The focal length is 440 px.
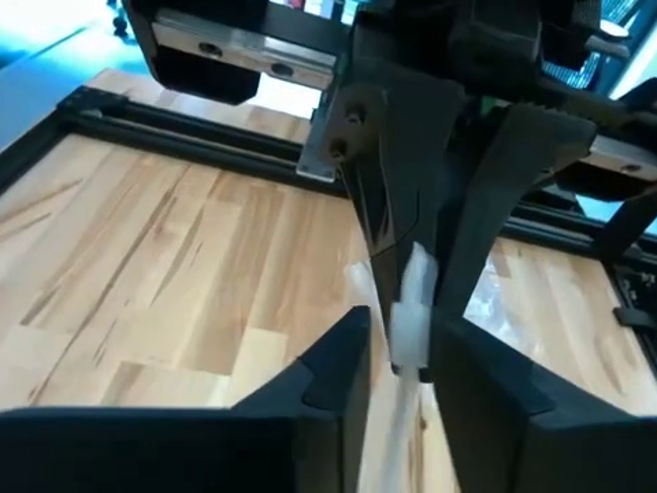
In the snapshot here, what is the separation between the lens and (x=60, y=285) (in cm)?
40.9

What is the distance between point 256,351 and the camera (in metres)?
0.398

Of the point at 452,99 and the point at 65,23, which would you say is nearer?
the point at 452,99

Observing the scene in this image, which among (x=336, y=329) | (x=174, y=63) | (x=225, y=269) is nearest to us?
(x=336, y=329)

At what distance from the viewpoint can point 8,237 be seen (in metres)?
0.435

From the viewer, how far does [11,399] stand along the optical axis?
0.333 meters

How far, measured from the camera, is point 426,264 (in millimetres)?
120

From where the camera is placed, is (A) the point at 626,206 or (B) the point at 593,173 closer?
(B) the point at 593,173

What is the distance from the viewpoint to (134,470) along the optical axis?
0.119 ft

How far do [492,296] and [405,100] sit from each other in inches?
17.20

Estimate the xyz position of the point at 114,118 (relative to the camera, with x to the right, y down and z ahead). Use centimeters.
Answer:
(-27.5, -16.5, 59.1)

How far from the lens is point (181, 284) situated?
43.6 cm

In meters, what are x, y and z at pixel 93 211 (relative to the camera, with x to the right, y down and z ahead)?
(-0.245, -0.036, 0.482)

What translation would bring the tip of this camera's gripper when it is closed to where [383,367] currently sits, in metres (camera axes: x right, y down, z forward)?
(0.034, 0.093, 0.302)

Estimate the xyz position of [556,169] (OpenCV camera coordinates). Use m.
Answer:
(0.070, -0.024, 0.132)

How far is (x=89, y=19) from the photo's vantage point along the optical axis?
8.796 feet

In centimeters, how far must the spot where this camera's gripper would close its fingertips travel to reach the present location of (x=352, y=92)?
6.2

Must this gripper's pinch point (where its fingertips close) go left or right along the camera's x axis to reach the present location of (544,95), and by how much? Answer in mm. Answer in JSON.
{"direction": "right", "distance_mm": 48}

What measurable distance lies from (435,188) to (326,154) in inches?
1.54

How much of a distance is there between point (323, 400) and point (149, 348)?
0.359m

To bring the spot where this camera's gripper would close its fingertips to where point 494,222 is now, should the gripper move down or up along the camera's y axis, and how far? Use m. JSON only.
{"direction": "up", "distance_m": 0.027}

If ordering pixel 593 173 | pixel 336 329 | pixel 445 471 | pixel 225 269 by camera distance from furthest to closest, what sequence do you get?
pixel 225 269
pixel 445 471
pixel 593 173
pixel 336 329

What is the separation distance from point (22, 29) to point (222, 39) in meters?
2.968

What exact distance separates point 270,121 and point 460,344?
647 millimetres

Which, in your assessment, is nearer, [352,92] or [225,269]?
[352,92]

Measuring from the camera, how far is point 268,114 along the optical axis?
0.694m

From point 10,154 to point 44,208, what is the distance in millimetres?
83
